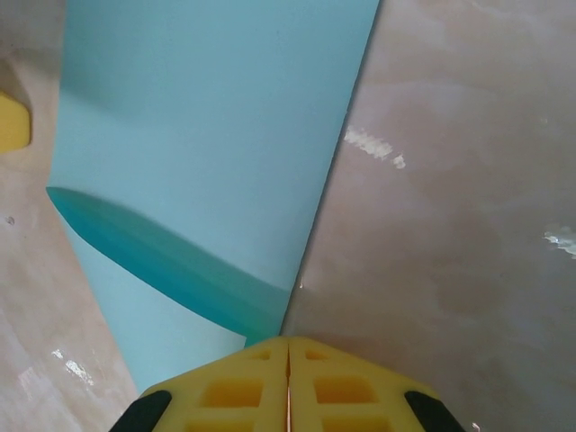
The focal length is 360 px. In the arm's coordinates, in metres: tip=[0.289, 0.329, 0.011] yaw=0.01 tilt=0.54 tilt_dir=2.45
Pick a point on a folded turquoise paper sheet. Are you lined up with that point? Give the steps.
Folded turquoise paper sheet: at (207, 135)
Where the gripper would land: (292, 352)
Error right in the image: about -0.023 m
Error up in the image: about 0.057 m
Image right, in the arm's axes = (cos(yaw), sin(yaw)) = (cos(0.01), sin(0.01)) = (1.000, 0.010)
Image up, in the arm's axes = (-sin(yaw), cos(yaw)) = (-0.010, 1.000)
Move = error right * image right + error up * image up = -0.023 * (1.000, 0.010) + 0.057 * (-0.010, 1.000) = (-0.024, 0.057) m
Goal = tip + move = (0.289, 0.329) + (-0.024, 0.057) = (0.265, 0.386) m
Distance to move = sqrt((-0.024)^2 + 0.057^2) = 0.062 m
Lined up (within 0.02 m)? 0.062 >= 0.02, so no
